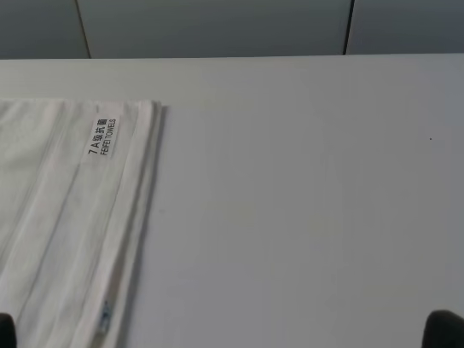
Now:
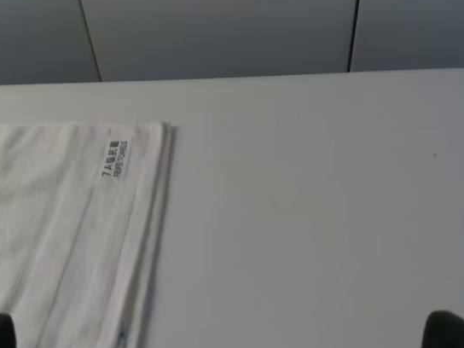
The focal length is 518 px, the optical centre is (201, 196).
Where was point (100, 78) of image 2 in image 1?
[89, 55]
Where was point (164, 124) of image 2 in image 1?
[154, 102]
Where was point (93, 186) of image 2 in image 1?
[79, 164]
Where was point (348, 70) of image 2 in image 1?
[343, 55]
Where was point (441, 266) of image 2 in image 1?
[433, 253]
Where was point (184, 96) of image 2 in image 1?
[176, 75]
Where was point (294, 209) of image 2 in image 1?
[285, 192]
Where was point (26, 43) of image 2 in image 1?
[14, 16]
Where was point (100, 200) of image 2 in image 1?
[86, 178]
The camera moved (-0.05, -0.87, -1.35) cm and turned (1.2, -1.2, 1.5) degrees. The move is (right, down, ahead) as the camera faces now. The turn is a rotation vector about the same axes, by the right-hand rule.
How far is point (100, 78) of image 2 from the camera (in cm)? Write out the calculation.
Match in image 1: (89, 55)
Lens distortion: small
Corrected for the turn = (89, 55) rotated by (-1.2, 1.2, -1.5) degrees = (97, 70)
Parallax in y = 70 - 78 = -8 px, too small to triangulate
Depth by eye: about 82.4 cm
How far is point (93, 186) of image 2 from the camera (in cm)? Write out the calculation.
Match in image 1: (79, 164)
Lens distortion: small
Corrected for the turn = (79, 164) rotated by (-1.2, 1.2, -1.5) degrees = (90, 178)
Parallax in y = 178 - 186 = -8 px, too small to triangulate
Depth by eye: about 54.9 cm
